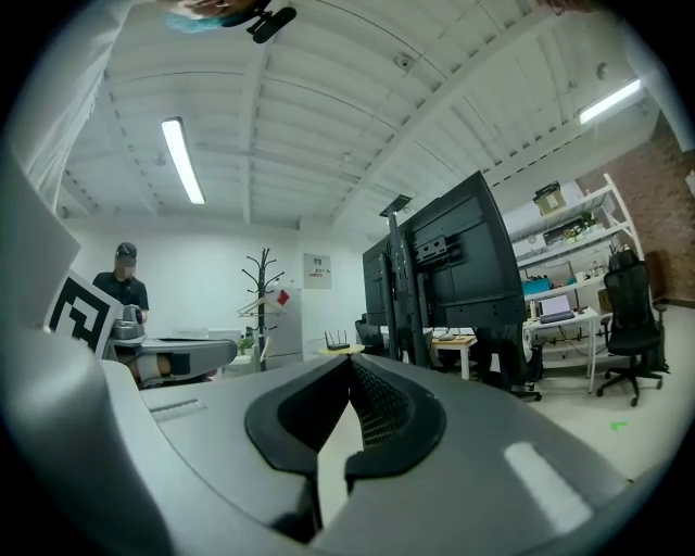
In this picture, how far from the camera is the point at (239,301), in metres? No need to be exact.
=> Around 2.1 metres
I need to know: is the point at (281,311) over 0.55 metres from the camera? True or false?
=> True
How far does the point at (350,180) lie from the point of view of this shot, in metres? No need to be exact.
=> Around 2.1 metres
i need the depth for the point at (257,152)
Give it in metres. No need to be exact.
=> Around 1.5 metres
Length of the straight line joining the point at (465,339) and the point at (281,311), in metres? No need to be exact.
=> Around 1.7 metres
